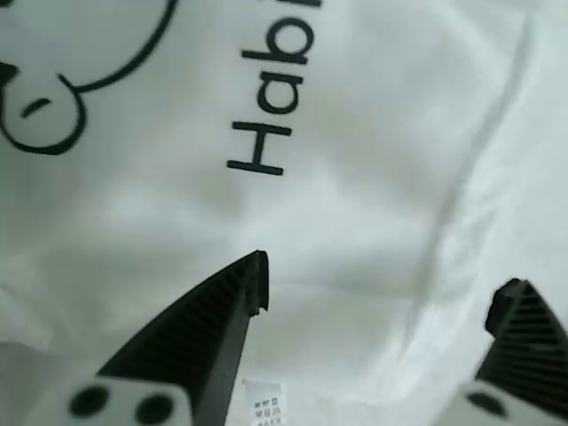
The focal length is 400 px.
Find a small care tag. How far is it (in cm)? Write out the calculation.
Location: (271, 392)
Edge pixels: (247, 402), (285, 402)
Size in the image = 285 − 247 = 38 px
Real size ≈ 2.0 cm
Depth = focal length × real size ÷ size in the image = 400 × 2.0 ÷ 38 = 21.1 cm
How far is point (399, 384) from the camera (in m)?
0.204
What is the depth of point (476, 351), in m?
0.194
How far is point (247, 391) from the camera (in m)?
0.207
